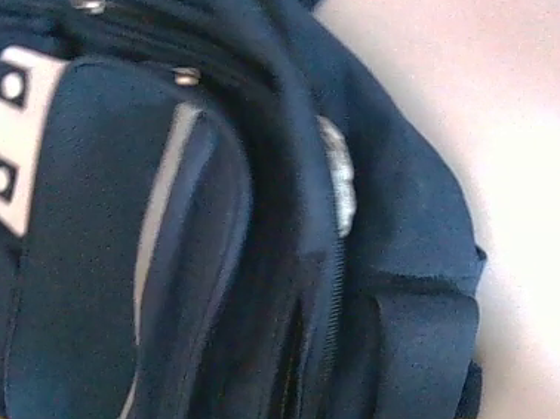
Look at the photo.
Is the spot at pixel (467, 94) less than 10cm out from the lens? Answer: no
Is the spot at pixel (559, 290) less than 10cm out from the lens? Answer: no
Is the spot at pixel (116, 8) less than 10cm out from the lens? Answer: no
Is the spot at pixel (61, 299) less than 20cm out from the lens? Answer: no
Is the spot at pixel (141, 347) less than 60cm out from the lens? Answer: yes
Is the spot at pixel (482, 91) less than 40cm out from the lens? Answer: yes
